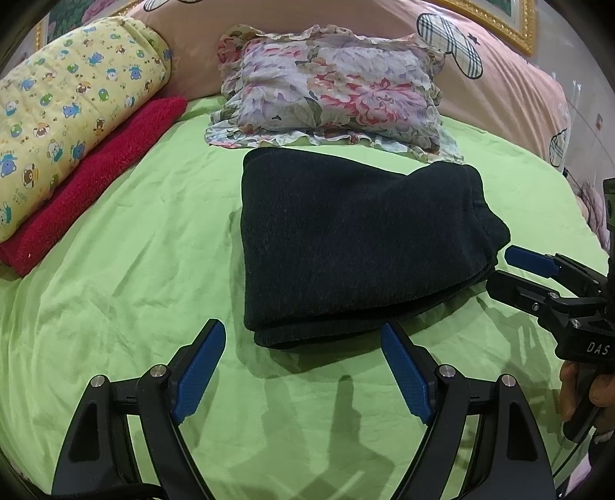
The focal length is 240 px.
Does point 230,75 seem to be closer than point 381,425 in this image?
No

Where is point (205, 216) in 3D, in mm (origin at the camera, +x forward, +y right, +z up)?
(240, -106, 45)

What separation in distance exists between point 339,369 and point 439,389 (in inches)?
3.80

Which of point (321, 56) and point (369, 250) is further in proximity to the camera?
point (321, 56)

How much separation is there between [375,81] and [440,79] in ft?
0.74

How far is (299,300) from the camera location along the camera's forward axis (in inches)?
5.13

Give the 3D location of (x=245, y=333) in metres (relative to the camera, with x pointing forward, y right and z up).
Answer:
(0.166, -0.043, -0.056)

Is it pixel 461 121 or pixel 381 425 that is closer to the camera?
pixel 381 425

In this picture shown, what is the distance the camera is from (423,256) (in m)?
0.15

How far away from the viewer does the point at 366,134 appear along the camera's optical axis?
14.27 inches

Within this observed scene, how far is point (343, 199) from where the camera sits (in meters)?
0.17

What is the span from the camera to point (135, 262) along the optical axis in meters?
0.19

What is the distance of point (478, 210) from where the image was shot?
0.19 meters

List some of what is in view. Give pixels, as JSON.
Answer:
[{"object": "yellow bear-print quilt", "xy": [72, 108]}]

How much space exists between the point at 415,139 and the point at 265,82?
11.46 inches

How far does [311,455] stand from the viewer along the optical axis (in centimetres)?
11.3

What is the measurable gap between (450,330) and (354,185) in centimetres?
15.4

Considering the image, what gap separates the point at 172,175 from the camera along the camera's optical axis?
287mm
